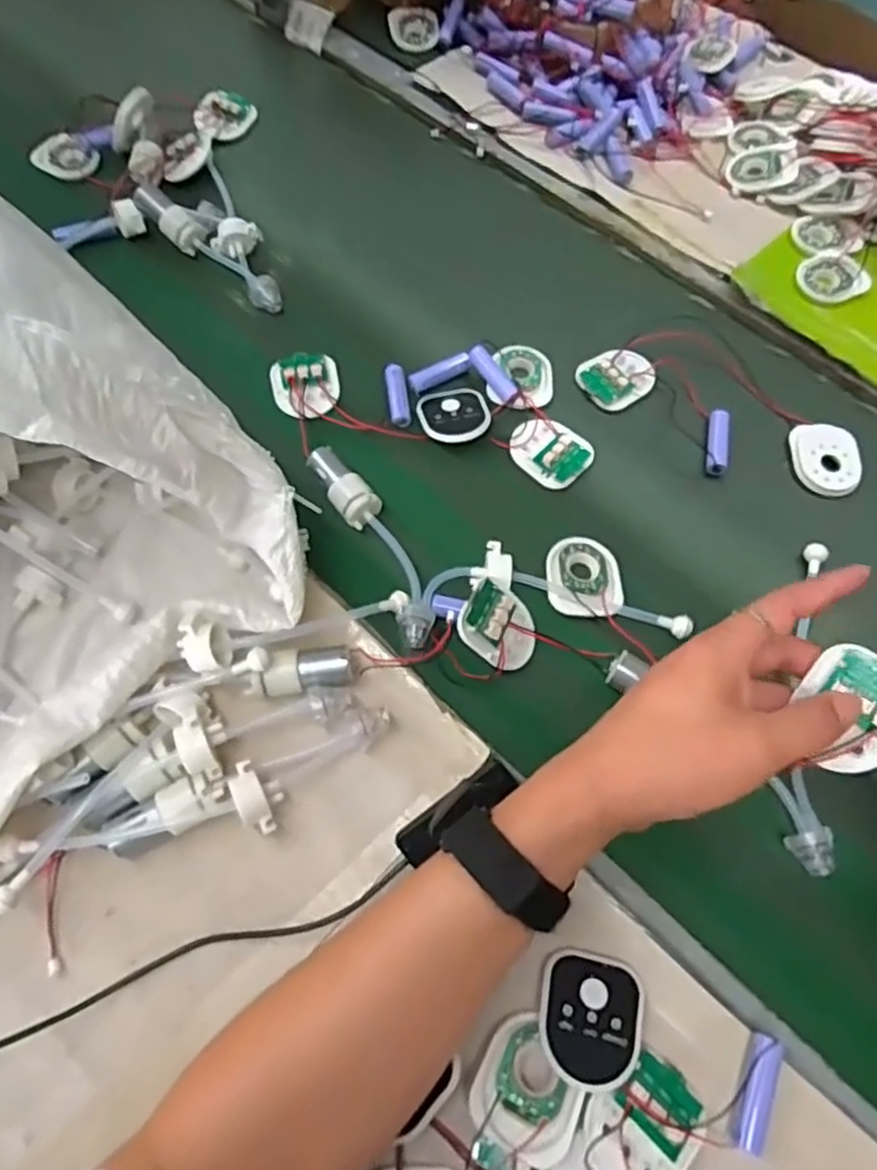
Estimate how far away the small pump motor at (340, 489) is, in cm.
48.9
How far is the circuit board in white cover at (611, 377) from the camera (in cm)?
54.5
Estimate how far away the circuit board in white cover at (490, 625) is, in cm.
43.5
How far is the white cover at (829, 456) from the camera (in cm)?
51.7
